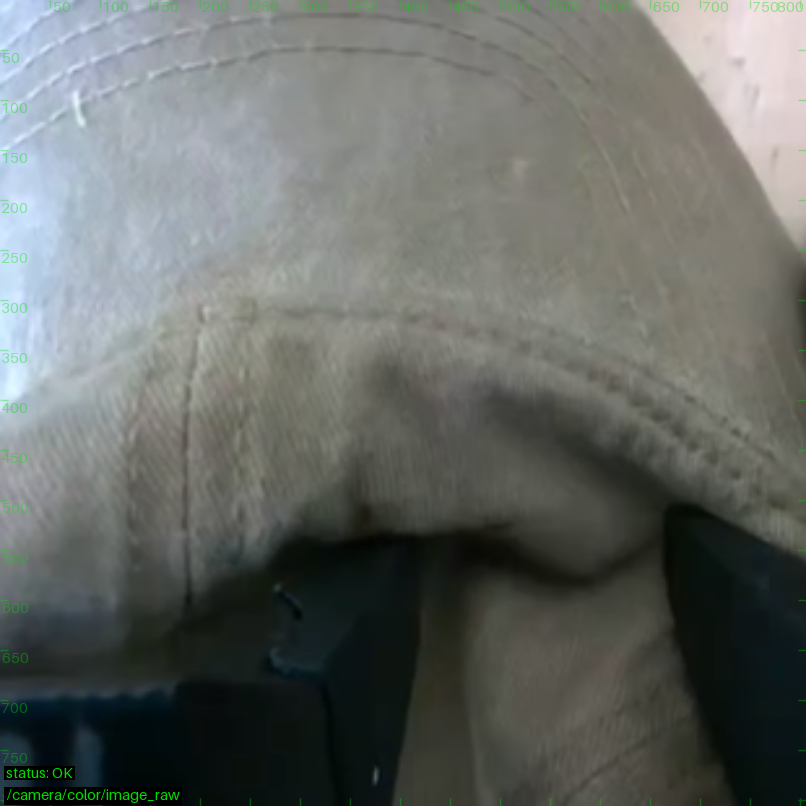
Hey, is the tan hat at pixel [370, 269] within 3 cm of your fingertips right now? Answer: No
